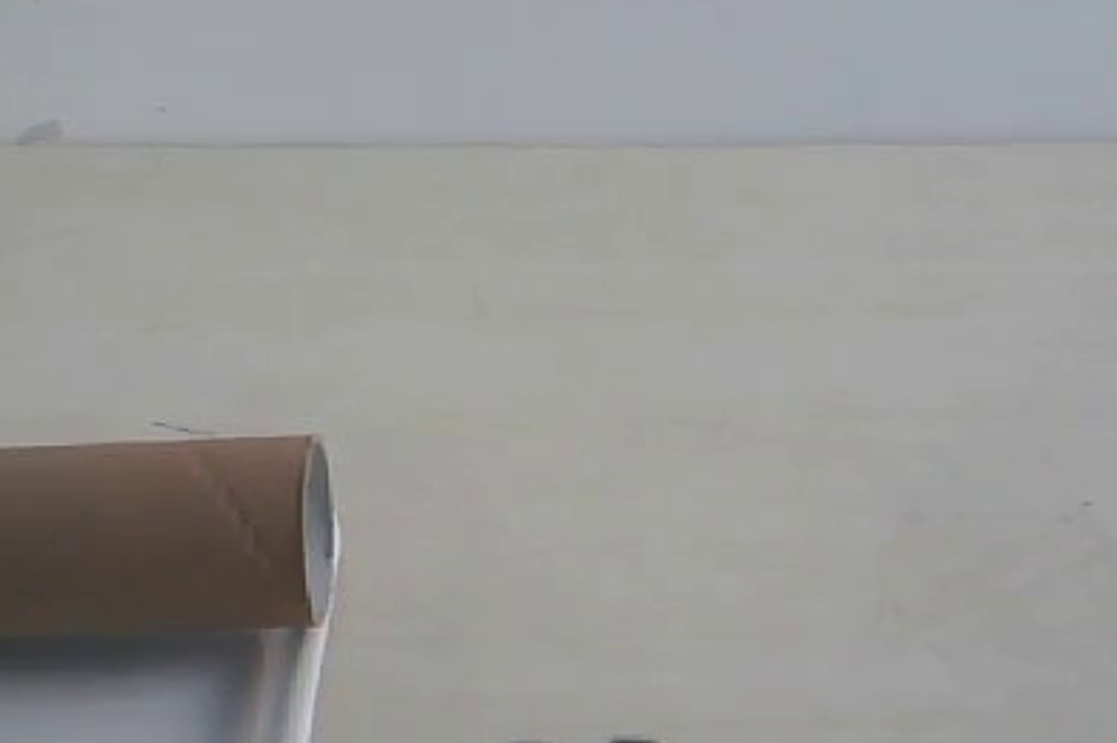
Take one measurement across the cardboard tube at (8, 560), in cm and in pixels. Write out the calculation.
True span ≈ 4.7 cm
Opposite edges: (4, 448), (12, 637)
Span in the image = √((12 − 4)² + (637 − 448)²) = 189 px
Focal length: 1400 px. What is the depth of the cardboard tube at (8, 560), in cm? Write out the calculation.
Distance from the camera = focal length × true span ÷ span in the image = 1400 × 4.7 ÷ 189 = 34.8 cm
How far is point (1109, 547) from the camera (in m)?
0.427
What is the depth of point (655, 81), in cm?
64.4
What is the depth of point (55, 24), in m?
0.621
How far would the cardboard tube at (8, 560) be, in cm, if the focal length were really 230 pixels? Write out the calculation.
Distance from the camera = focal length × true span ÷ span in the image = 230 × 4.7 ÷ 189 = 5.7 cm
